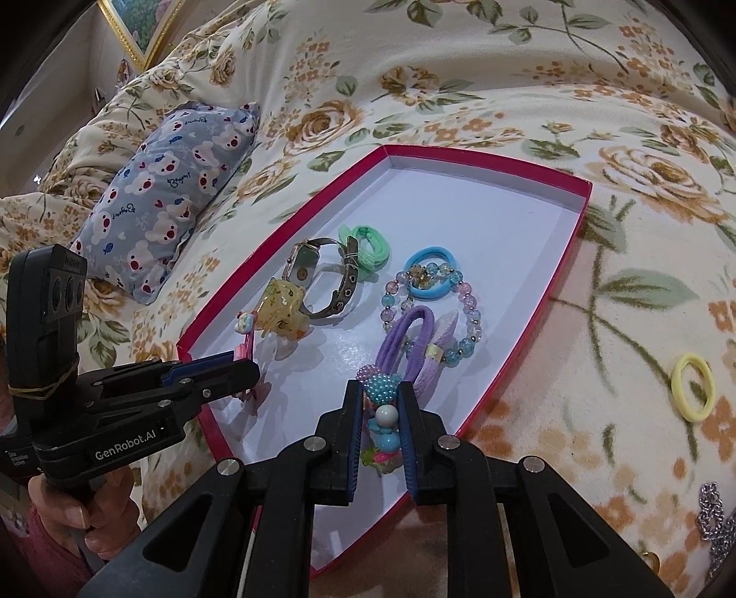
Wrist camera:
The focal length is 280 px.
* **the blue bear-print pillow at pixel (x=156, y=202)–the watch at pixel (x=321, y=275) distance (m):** 0.508
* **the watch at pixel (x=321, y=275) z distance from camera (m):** 0.221
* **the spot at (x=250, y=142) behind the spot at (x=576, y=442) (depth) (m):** 0.480
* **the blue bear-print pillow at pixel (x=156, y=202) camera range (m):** 0.429
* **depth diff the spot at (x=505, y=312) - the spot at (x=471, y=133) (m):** -0.133
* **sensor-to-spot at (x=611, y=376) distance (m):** 0.101
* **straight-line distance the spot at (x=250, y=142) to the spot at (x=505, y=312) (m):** 0.722
